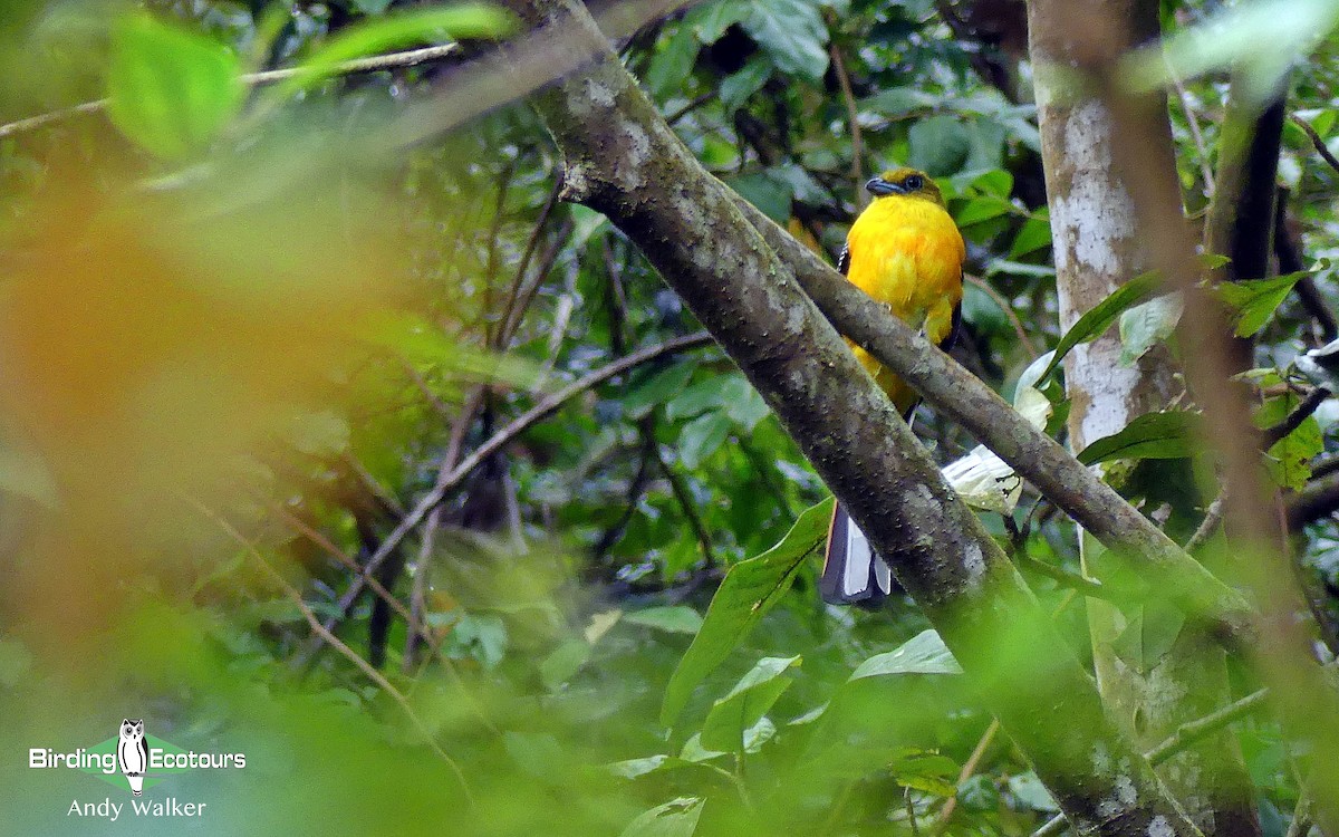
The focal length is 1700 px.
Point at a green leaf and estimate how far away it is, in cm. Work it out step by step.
Pixel: (743, 605)
Endpoints: (661, 721), (829, 498)
Span in the image = √((829 − 661)² + (721 − 498)²) = 279 px
Physical span ≈ 17.0 cm
Distance = focal length × physical span ÷ span in the image = 1700 × 17.0 ÷ 279 = 103.6 cm
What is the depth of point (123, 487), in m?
0.639
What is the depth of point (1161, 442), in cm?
104.6
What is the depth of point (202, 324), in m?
0.633
